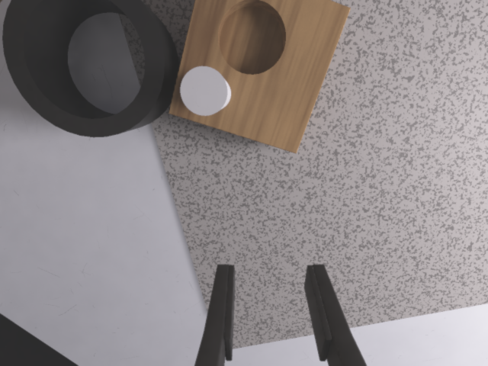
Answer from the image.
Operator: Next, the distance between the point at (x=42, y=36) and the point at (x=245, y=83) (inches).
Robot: 5.6 inches
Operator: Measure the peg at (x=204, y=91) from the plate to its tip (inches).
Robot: 2.5 inches
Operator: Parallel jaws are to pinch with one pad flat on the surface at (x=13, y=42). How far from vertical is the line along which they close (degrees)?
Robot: 0 deg
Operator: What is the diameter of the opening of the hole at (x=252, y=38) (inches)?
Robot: 1.8 inches
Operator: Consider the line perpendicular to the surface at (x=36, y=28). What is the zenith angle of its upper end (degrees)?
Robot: 90 deg
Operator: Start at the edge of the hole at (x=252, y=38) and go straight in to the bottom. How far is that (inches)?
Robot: 0.6 inches
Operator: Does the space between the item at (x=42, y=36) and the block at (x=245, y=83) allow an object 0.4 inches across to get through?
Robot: No
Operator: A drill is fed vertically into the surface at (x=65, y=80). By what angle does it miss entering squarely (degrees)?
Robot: 90 deg
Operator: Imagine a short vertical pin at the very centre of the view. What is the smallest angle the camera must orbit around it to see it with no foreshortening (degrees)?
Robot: 73 deg
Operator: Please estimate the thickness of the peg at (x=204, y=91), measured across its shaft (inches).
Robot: 0.9 inches
